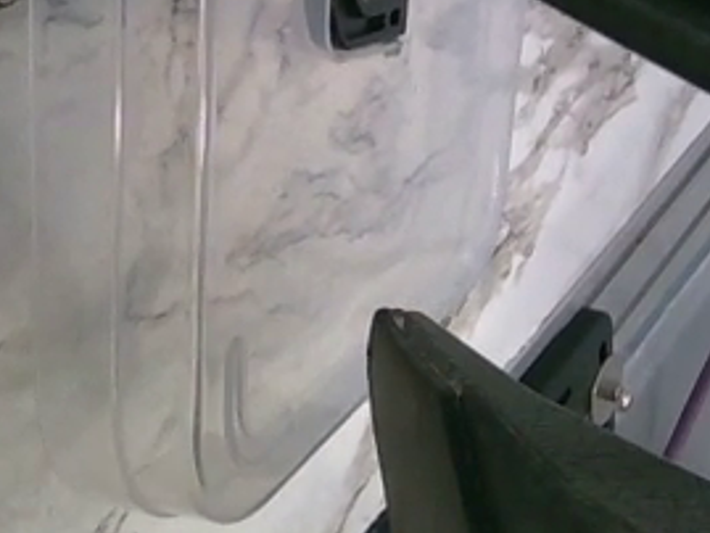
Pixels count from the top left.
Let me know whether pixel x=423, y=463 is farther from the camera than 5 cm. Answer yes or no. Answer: Yes
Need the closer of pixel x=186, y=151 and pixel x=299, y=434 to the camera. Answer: Pixel x=186, y=151
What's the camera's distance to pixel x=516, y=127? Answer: 33.2 cm
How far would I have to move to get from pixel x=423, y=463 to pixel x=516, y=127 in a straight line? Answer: 22.6 cm
